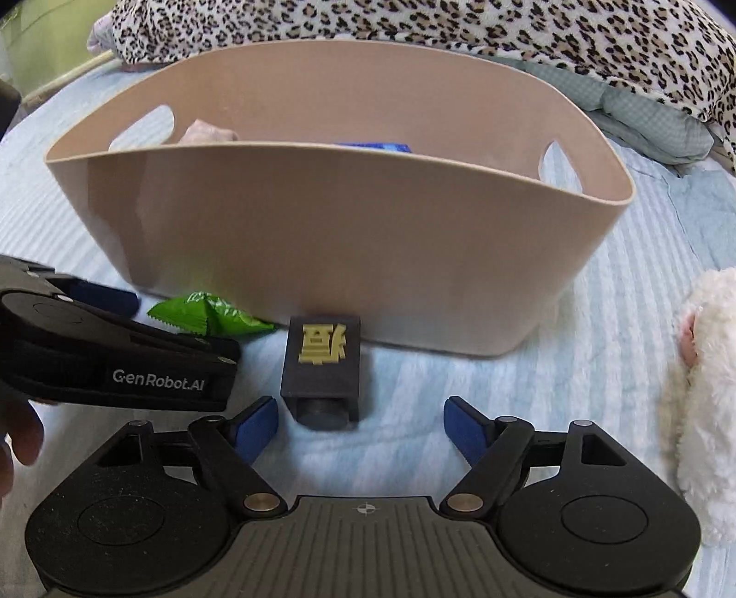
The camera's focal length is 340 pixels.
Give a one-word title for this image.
Grippers
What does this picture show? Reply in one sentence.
Black robotic grippers are in front of a beige bin, a small black box with gold markings and a green packet on a blue and white striped bed cover.
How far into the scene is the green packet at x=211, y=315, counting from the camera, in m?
0.159
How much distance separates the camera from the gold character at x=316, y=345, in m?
0.145
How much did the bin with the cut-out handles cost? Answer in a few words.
Can't tell from the photo.
